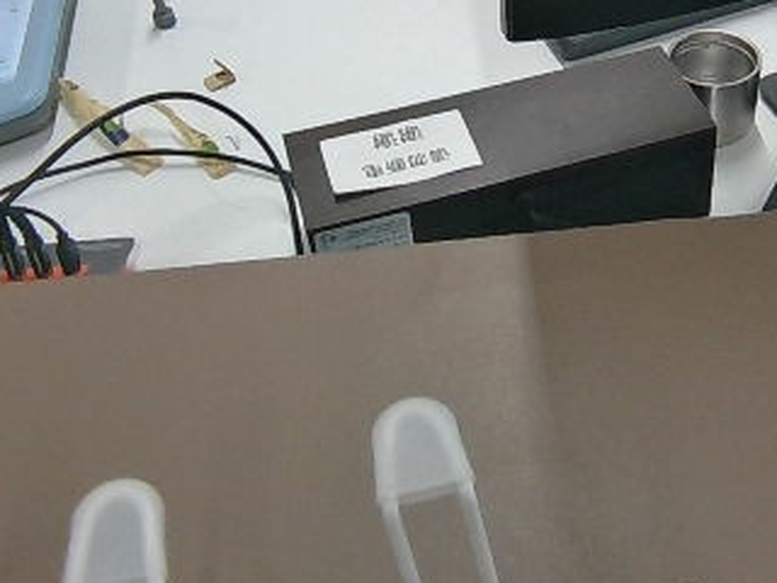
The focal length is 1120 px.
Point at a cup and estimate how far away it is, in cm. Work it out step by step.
Location: (717, 64)
Edge pixels: (701, 32), (752, 124)
Apparent size = √((752 − 701)² + (124 − 32)²) = 105 px
True size ≈ 6.5 cm
Depth = focal length × true size / apparent size = 1120 × 6.5 / 105 = 69.3 cm
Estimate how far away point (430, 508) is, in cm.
40.9
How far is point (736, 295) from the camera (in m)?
0.474
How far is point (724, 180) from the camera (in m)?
0.673
